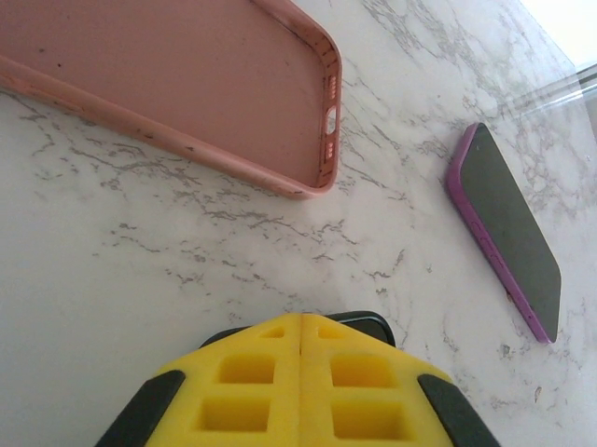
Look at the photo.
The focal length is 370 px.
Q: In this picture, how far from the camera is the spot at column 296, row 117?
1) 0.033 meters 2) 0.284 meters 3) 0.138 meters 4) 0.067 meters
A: 3) 0.138 meters
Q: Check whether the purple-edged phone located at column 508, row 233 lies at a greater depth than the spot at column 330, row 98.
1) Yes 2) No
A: 1) Yes
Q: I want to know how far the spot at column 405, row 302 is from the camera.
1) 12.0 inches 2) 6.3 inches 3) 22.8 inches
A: 2) 6.3 inches
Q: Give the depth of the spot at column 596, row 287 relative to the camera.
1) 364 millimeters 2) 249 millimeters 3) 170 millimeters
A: 1) 364 millimeters
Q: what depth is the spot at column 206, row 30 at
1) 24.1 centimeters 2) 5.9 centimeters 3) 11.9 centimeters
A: 3) 11.9 centimeters
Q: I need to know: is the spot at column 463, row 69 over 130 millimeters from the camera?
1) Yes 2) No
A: 1) Yes
